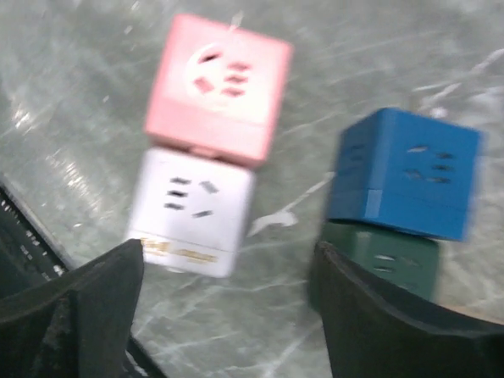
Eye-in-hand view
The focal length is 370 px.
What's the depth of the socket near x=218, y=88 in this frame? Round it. 0.17 metres
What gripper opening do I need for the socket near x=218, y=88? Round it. 0.06 metres
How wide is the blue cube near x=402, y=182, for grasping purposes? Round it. 0.07 metres
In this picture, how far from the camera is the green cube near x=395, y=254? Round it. 0.19 metres
